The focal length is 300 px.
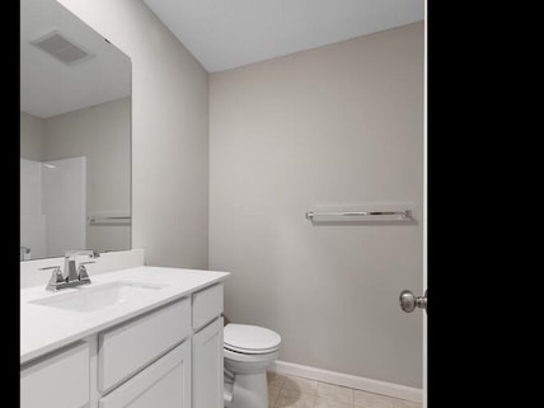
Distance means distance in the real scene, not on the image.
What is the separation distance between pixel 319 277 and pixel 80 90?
1.75m

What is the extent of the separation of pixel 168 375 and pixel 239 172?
62.7 inches

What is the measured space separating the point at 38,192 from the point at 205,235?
1316 millimetres

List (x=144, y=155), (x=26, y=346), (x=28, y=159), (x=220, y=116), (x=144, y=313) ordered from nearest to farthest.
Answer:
(x=26, y=346) → (x=144, y=313) → (x=28, y=159) → (x=144, y=155) → (x=220, y=116)

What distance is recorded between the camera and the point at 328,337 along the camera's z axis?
6.76ft

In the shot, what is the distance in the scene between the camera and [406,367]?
1942 mm

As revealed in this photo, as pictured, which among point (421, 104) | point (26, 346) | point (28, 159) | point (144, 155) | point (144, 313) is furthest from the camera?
point (421, 104)

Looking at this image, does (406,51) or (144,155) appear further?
(406,51)

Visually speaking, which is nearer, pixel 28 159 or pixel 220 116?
pixel 28 159

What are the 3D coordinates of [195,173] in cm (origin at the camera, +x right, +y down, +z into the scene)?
(-56, -22, 215)

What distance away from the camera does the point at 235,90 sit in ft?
7.75

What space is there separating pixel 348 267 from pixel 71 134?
175 centimetres

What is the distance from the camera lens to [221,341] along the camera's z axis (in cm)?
134

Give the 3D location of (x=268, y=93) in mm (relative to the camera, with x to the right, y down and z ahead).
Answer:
(-36, -796, 2291)

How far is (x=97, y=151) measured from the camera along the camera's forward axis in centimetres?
131

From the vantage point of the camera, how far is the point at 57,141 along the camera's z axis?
1126mm

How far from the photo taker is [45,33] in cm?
109

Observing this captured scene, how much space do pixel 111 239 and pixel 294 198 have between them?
49.4 inches

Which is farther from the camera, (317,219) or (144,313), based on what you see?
(317,219)

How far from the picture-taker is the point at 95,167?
50.9 inches

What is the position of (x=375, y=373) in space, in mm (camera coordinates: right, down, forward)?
(644, 1072, 1975)

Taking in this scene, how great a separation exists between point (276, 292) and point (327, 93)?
1.41 m

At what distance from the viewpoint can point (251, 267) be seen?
7.35 feet
